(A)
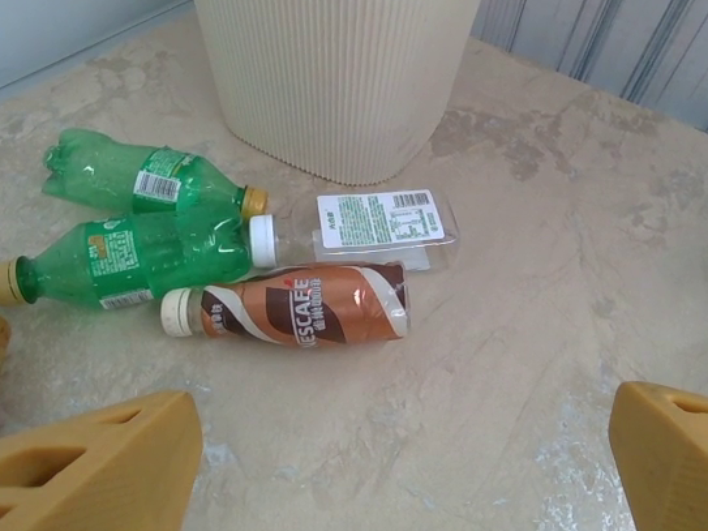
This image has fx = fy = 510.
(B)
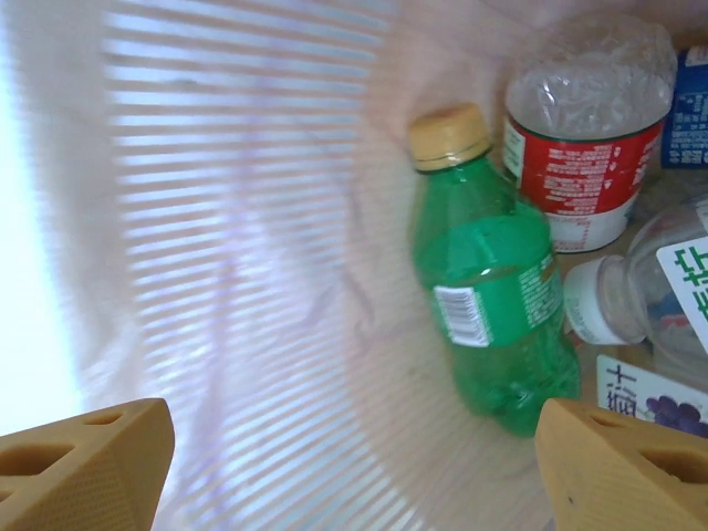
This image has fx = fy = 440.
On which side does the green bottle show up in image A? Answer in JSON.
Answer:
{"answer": "left"}
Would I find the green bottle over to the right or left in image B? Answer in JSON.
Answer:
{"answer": "right"}
